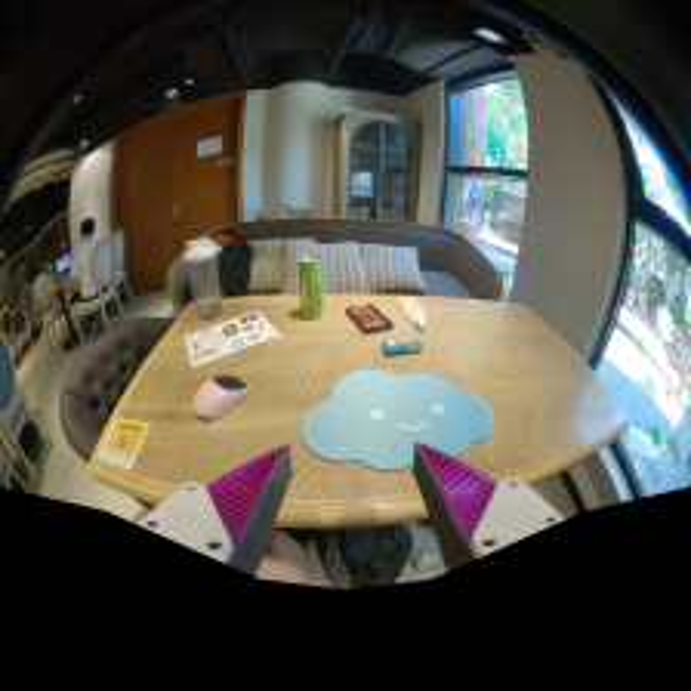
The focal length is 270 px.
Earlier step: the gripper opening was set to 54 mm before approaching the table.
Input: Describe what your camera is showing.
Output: A wooden table with a smiling blue cloud-shaped mat and various small items stands in front of a cushioned sofa, in a café-like room with large windows.
Input: From where the camera is, is the wooden table at (510, 393) the more distant one compared to the green bottle at (310, 285)? Answer yes or no.
Output: no
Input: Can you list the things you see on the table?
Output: Cloud-shaped mat, mouse, green can, clear bottle, sticker sheet, yellow card and a few small items.
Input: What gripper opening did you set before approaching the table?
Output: I set the gripper opening to 54 mm.
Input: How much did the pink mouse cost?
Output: I can't tell the mouse's price from a photo.
